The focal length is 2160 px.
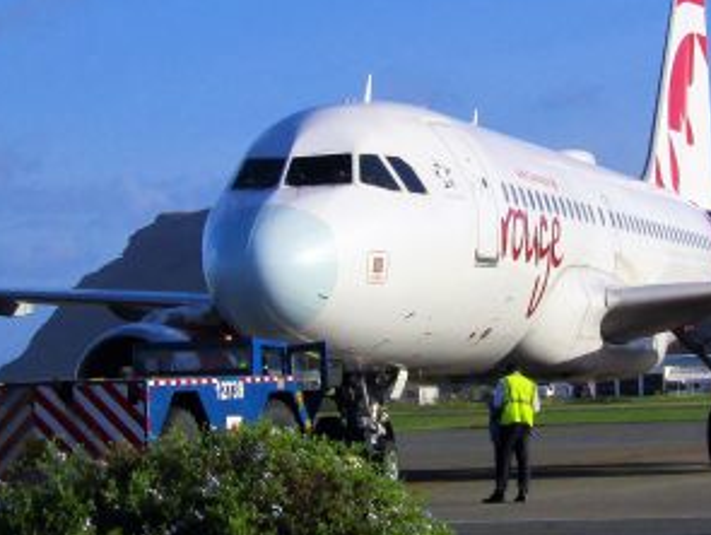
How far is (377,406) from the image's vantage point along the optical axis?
863 inches

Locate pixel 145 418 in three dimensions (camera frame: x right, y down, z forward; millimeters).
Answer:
(-1702, 1223, 17655)

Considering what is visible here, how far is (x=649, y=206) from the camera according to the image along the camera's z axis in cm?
3032

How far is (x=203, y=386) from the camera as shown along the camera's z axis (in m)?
18.5

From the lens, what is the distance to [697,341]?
28117mm

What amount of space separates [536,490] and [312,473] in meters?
13.8

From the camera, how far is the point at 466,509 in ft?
66.7

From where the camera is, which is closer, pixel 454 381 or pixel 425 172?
pixel 425 172

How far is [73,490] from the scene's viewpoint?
9.48 meters

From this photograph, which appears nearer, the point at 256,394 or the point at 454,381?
the point at 256,394

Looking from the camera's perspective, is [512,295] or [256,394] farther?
[512,295]

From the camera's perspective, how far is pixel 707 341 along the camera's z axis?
28688 mm

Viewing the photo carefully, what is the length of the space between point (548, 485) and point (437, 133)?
4.37m

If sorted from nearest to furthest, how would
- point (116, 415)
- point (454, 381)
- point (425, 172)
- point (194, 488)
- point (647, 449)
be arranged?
point (194, 488)
point (116, 415)
point (425, 172)
point (454, 381)
point (647, 449)

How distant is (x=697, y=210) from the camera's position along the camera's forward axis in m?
35.3

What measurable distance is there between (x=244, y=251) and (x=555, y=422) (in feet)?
106

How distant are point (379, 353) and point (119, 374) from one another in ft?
11.4

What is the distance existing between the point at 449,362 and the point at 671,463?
21.1 feet

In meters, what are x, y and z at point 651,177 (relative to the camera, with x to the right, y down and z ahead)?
(4.98, -1.52, 36.10)

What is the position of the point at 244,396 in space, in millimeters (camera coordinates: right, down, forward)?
(-973, 1133, 19067)

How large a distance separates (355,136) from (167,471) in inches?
454

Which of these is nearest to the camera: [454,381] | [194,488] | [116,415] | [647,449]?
[194,488]

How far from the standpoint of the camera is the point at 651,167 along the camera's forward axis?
3613 centimetres
